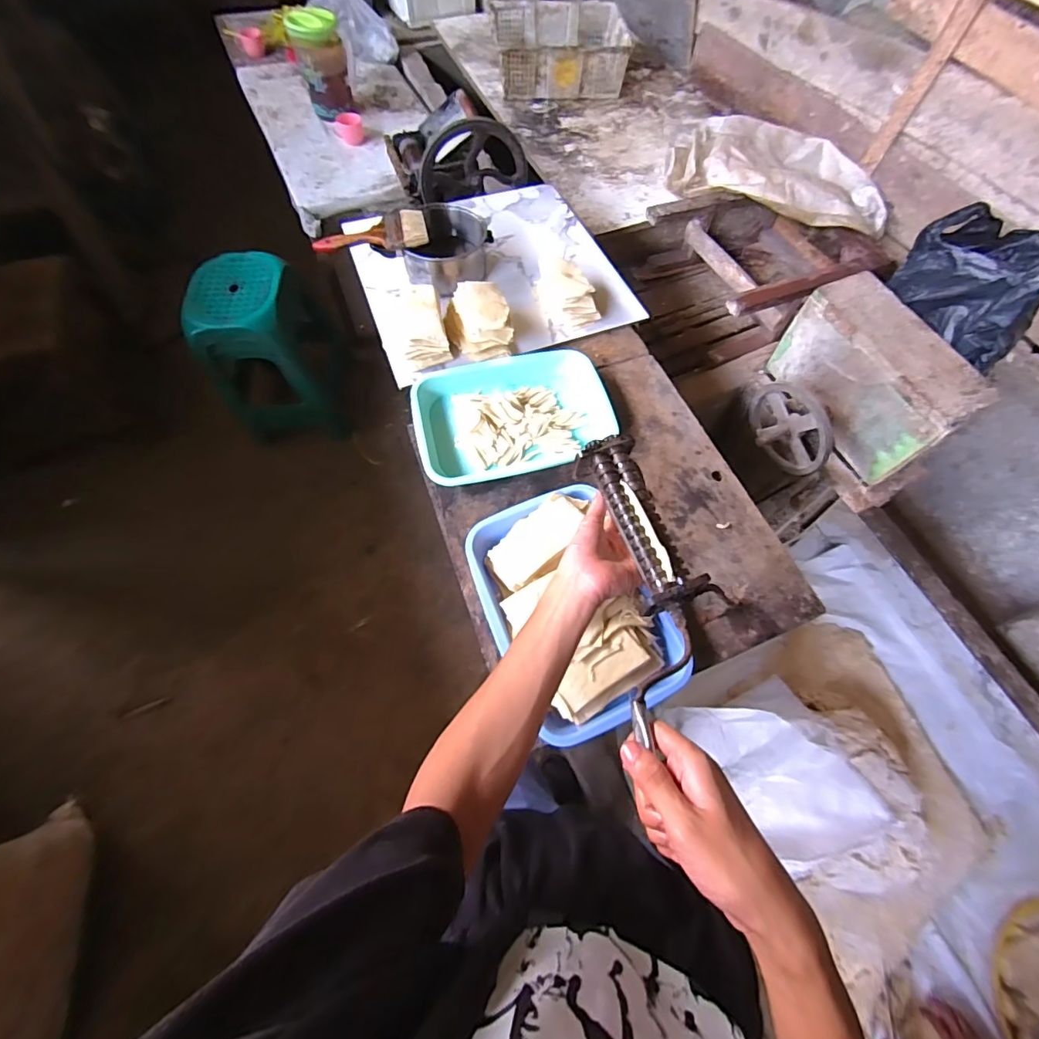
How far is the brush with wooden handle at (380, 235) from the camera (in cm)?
93.3
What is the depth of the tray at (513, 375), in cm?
84.8
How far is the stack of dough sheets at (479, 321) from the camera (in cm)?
88.8
